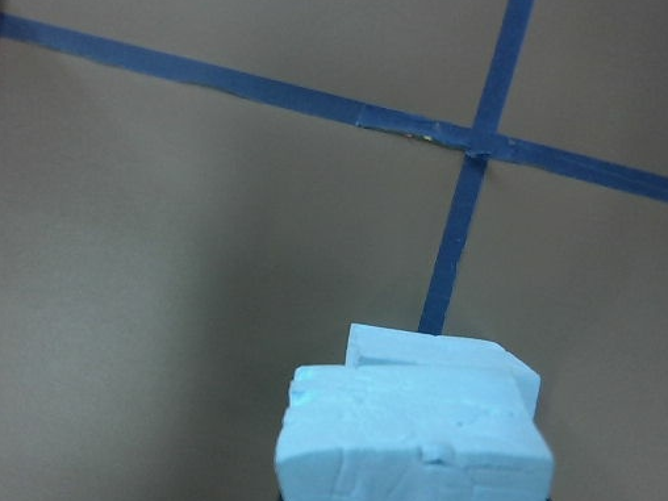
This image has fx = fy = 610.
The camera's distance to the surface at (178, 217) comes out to 24.7 cm.
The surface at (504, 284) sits 24.6 cm from the camera.
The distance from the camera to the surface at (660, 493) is 25.0 cm.
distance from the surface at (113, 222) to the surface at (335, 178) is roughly 9.0 cm
